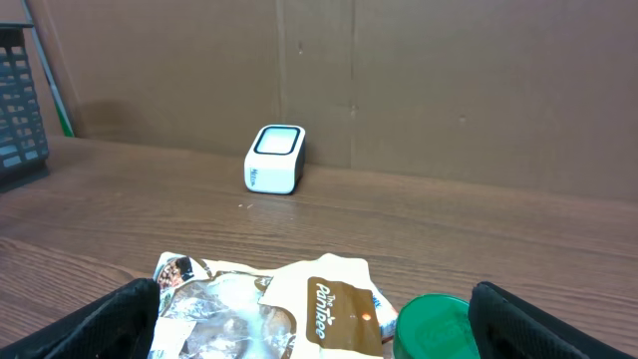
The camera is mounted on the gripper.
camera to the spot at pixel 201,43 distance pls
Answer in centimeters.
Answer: Roughly 66.9 centimeters from the viewpoint.
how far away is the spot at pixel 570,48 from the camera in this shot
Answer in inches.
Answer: Somewhere near 18.1 inches.
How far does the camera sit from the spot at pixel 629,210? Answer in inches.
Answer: It's about 19.2 inches away.
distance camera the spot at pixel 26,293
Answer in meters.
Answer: About 0.355 meters.
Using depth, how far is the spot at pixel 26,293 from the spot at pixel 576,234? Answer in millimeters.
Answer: Just about 682 millimeters.
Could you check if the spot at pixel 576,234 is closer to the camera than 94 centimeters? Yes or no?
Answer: Yes
